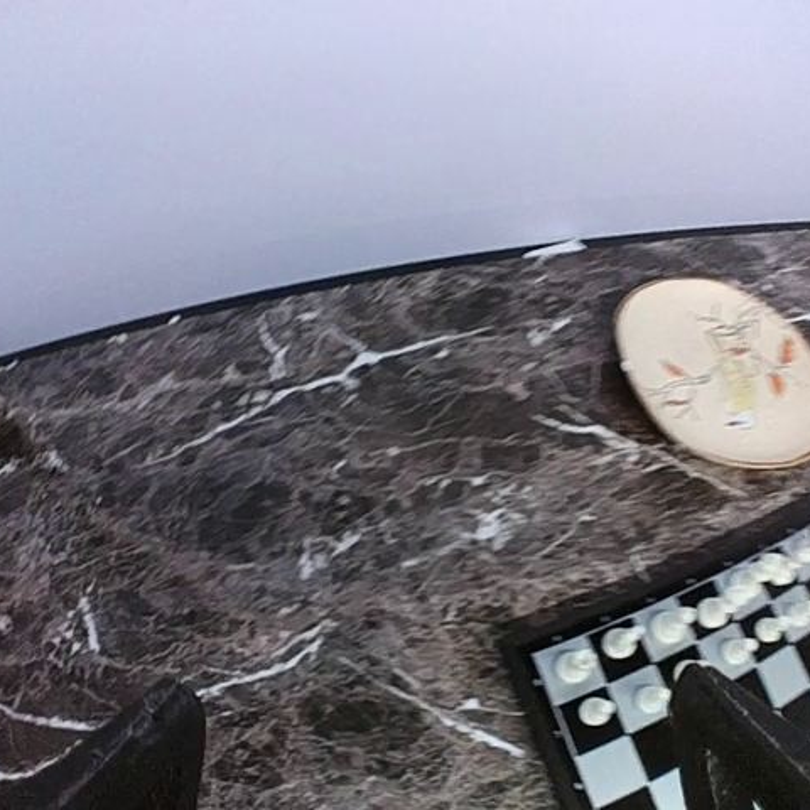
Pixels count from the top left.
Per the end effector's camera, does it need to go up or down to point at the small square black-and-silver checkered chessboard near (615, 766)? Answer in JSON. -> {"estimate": "down"}
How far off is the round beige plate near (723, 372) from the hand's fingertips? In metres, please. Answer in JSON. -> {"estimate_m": 0.427}
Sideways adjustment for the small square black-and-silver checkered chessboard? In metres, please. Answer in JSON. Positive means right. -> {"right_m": 0.099}
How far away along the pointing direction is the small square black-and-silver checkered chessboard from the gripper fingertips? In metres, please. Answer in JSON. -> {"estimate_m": 0.096}
